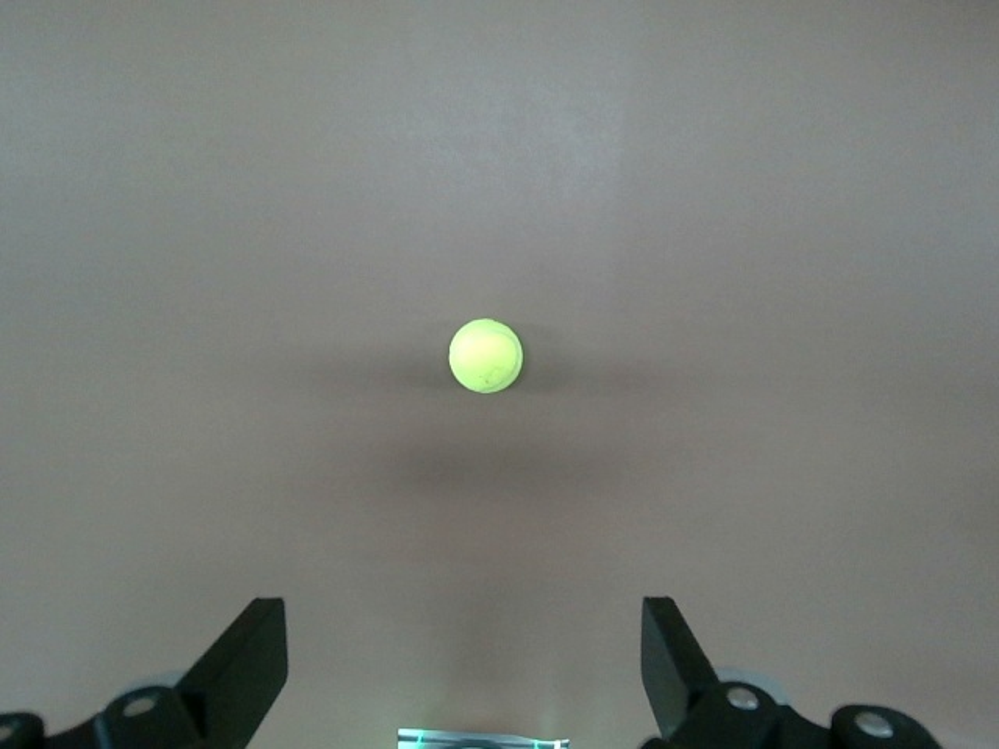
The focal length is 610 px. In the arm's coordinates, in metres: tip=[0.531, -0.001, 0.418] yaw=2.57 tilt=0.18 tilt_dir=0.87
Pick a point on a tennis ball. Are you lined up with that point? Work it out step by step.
Tennis ball: pixel (487, 354)
Going straight down, the gripper lands at: (502, 339)
Offset right in the picture ≈ -0.012 m
Offset up in the picture ≈ -0.013 m
Picture right, in the arm's axes = (cos(yaw), sin(yaw)) = (cos(2.57), sin(2.57)) = (-0.841, 0.541)
Picture up, in the arm's axes = (-sin(yaw), cos(yaw)) = (-0.541, -0.841)
Move = offset right * picture right + offset up * picture up = -0.012 * (-0.841, 0.541) + (-0.013) * (-0.541, -0.841) = (0.017, 0.004) m
Goal = tip + move = (0.531, -0.001) + (0.017, 0.004) = (0.548, 0.003) m
Length of the move = sqrt(0.017^2 + 0.004^2) = 0.017 m
Lined up (within 0.02 m)? 0.017 < 0.02, so yes
